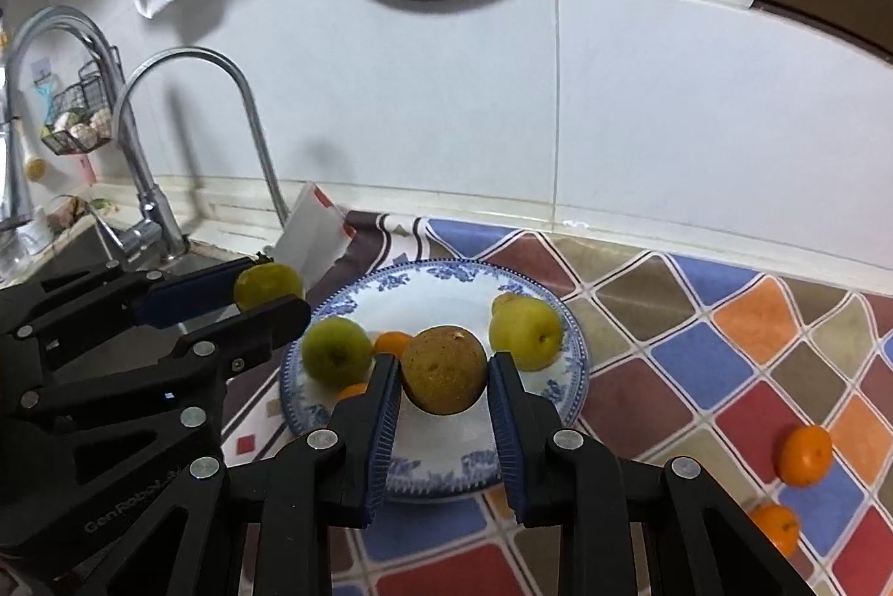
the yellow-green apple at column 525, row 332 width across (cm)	5.1
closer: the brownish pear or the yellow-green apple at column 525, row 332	brownish pear
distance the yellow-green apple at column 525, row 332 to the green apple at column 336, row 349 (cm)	12.3
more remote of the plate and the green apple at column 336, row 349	plate
